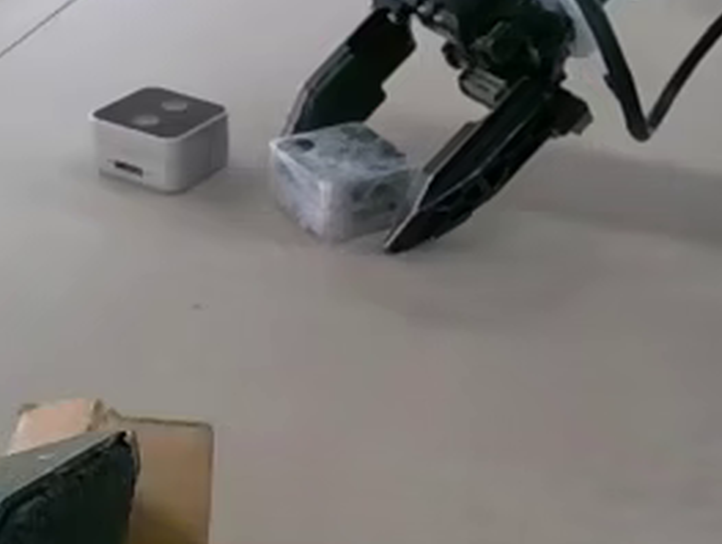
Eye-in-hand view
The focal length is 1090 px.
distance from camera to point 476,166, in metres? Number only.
0.368
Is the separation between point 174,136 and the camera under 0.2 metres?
no
